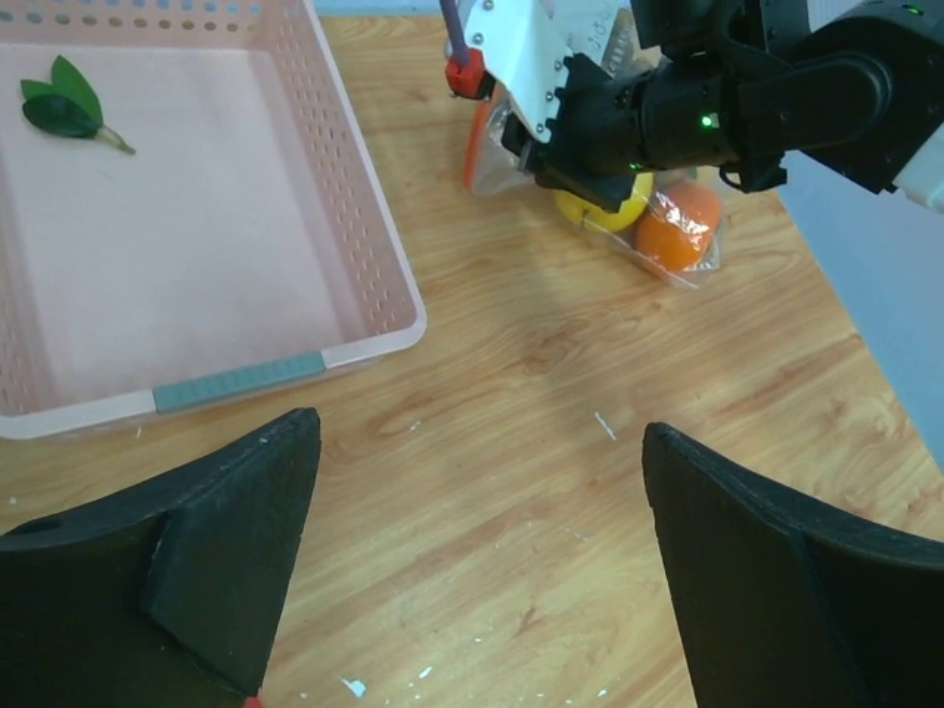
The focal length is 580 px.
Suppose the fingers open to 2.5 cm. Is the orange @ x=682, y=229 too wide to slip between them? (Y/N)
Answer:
Y.
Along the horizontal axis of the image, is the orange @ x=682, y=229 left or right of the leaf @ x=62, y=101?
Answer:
Right.
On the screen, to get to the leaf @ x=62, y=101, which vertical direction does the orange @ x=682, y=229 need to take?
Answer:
Up.
